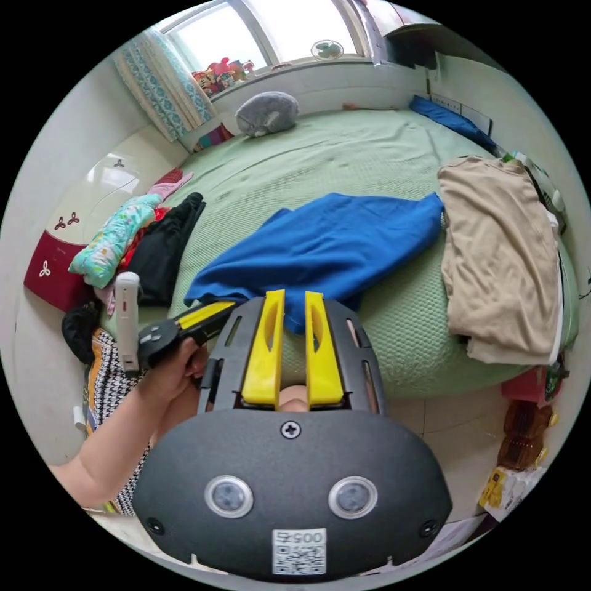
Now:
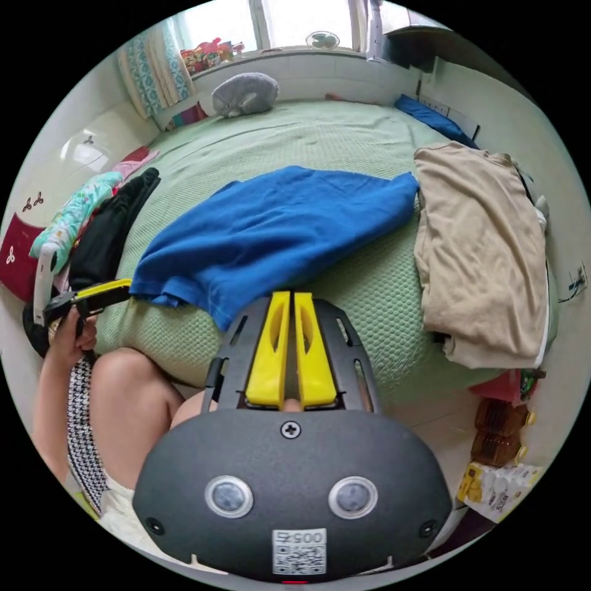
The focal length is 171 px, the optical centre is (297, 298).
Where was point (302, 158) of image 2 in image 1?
[339, 183]
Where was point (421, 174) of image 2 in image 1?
[444, 194]
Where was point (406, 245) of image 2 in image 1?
[435, 262]
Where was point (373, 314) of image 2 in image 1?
[410, 322]
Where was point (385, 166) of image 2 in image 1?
[413, 185]
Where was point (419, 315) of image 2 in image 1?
[446, 321]
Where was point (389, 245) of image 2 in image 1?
[421, 263]
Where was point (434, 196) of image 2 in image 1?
[456, 216]
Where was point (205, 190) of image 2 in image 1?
[255, 216]
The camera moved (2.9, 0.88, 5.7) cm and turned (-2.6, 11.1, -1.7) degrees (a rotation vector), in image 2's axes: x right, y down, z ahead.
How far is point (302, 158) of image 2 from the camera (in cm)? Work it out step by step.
Match in image 1: (339, 183)
Lens distortion: too large to triangulate
Depth by eye ≈ 30.1 cm
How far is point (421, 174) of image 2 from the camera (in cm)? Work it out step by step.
Match in image 1: (444, 194)
Lens distortion: too large to triangulate
Depth by eye ≈ 19.1 cm
